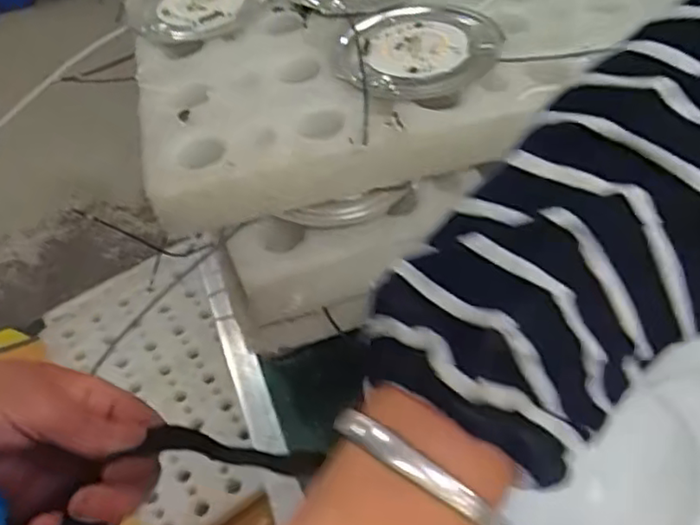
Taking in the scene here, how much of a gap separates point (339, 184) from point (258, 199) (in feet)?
0.15

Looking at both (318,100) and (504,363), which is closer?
(504,363)

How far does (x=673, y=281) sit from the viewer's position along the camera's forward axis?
202 millimetres

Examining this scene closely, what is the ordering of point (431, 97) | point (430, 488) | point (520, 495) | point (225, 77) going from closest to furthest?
point (430, 488)
point (520, 495)
point (431, 97)
point (225, 77)

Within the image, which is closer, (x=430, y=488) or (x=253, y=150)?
(x=430, y=488)

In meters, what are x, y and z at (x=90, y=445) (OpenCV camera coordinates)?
(-0.108, 0.077, 0.270)

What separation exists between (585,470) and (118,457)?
0.22 m

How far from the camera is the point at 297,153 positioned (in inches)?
13.89

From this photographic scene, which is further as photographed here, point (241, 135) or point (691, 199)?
point (241, 135)

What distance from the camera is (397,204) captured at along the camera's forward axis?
36.9 cm

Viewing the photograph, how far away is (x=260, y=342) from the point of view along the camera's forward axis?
1.292 feet

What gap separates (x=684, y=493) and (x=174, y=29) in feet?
1.39

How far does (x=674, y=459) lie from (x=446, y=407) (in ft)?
0.62

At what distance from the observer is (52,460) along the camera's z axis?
28.2 cm

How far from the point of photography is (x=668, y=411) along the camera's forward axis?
308 millimetres

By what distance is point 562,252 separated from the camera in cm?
19.0

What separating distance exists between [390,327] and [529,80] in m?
0.24

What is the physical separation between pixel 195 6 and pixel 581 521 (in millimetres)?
409

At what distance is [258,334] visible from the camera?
385 mm

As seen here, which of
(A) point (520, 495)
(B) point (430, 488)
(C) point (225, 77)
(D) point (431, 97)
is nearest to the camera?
(B) point (430, 488)

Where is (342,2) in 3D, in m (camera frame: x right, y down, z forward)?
(-0.005, -0.180, 0.439)

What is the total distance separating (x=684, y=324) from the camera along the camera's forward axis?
0.21 metres

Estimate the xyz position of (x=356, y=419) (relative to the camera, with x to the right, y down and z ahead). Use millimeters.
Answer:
(2, 48, 195)
